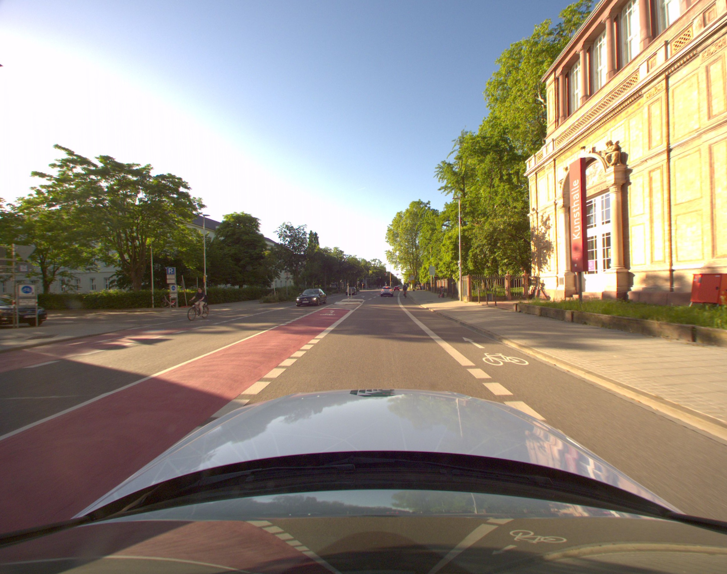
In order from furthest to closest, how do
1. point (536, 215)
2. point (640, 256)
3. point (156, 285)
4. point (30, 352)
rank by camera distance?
point (156, 285)
point (536, 215)
point (640, 256)
point (30, 352)

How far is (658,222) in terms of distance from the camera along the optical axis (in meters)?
11.2

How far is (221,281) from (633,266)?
38.3 metres

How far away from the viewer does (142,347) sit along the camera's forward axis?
23.5 ft

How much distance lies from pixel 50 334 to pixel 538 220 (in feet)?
90.1

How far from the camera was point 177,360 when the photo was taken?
563 centimetres

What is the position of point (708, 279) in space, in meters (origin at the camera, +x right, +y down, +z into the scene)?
(11.16, -0.18, 8.94)

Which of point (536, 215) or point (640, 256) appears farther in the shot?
point (536, 215)

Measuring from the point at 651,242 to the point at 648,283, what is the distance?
1.71 metres

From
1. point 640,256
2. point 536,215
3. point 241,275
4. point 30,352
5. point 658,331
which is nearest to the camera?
point 658,331

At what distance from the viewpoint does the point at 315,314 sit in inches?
560

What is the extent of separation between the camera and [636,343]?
5895 millimetres

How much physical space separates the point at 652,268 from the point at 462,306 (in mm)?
8427

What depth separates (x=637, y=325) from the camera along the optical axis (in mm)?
7117

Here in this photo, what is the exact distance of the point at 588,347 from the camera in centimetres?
568

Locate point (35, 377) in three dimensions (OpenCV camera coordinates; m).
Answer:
(-5.88, 1.60, 4.79)

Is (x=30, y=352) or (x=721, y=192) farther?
(x=721, y=192)

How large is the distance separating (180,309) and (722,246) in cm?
3145

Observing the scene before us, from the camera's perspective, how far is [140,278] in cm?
2671

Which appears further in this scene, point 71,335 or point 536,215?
point 536,215

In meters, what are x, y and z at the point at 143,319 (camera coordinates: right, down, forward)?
(-13.49, 2.03, 16.33)

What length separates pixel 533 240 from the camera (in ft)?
67.2

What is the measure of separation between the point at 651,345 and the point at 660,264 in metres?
8.41
